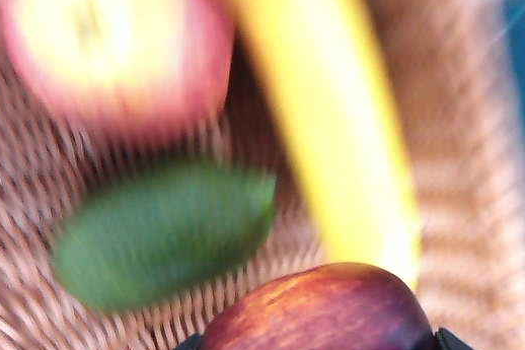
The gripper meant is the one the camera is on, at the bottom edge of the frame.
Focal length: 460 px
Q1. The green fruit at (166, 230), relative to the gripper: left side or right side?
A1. left

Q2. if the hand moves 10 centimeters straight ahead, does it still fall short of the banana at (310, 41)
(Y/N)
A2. N

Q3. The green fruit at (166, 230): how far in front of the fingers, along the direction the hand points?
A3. 4.7 centimeters

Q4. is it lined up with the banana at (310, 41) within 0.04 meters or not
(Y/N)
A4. N

